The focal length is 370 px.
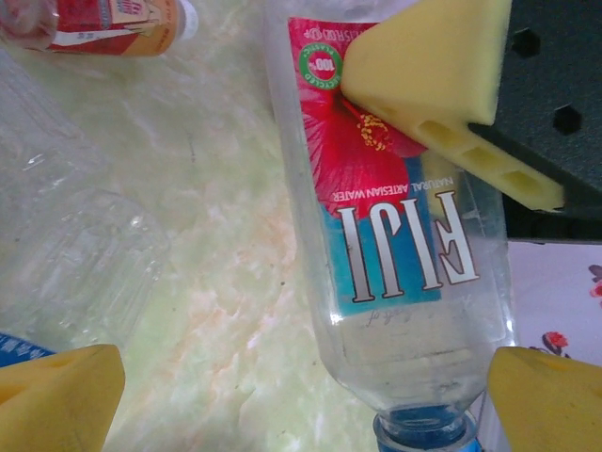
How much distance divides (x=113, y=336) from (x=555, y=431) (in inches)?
7.94

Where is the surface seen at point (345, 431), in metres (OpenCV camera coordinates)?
(0.037, 0.172, 0.307)

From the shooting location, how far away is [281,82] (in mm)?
100

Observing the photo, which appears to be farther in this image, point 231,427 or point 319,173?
point 231,427

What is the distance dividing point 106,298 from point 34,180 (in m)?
0.076

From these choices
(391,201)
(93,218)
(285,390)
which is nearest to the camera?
(391,201)

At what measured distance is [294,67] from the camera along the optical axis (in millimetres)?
98

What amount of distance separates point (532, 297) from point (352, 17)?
624 millimetres

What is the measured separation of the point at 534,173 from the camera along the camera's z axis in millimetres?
80

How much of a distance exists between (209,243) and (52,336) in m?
0.116

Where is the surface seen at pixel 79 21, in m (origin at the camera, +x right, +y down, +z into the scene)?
(-0.120, -0.111, 0.199)

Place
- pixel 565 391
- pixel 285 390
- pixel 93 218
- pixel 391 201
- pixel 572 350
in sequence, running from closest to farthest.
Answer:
pixel 565 391, pixel 391 201, pixel 93 218, pixel 285 390, pixel 572 350

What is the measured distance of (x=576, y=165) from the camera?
0.241 feet

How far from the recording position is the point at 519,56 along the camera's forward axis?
73 millimetres

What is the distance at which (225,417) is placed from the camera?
0.232 metres

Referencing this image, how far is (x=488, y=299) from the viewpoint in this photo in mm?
98

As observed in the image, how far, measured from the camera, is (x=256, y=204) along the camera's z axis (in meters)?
0.327

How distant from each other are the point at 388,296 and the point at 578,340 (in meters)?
0.644

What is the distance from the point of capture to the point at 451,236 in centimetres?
9.9

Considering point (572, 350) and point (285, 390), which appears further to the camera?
point (572, 350)

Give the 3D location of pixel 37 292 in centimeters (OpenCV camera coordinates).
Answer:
(-13.1, 3.3, 18.2)

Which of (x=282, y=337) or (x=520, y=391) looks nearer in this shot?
(x=520, y=391)

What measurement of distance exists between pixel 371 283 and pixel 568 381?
0.044m
